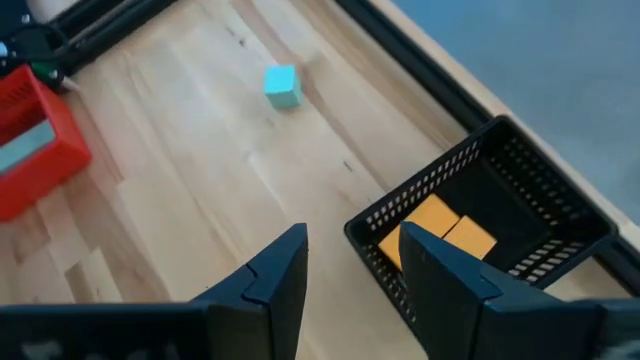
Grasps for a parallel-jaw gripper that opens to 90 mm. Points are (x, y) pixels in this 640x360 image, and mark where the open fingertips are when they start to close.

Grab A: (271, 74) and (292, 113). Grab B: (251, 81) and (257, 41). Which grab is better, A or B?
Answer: A

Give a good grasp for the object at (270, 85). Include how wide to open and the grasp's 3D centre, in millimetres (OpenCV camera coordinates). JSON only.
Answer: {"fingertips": [[261, 93], [309, 88]], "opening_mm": 52, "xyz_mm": [-44, -96, 342]}

